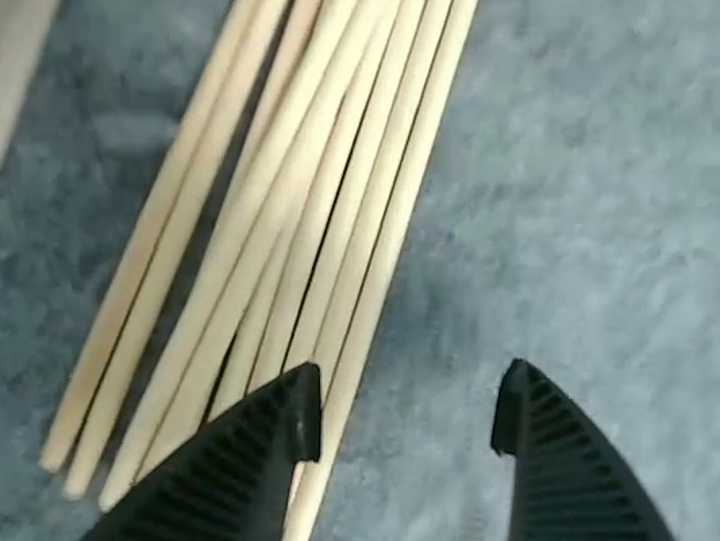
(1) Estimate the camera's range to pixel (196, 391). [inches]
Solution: 5.1 in
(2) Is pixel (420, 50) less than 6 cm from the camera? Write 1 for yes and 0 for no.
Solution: 0
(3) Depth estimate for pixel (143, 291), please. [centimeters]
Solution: 13.2 cm
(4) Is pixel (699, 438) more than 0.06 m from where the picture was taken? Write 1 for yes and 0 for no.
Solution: 1
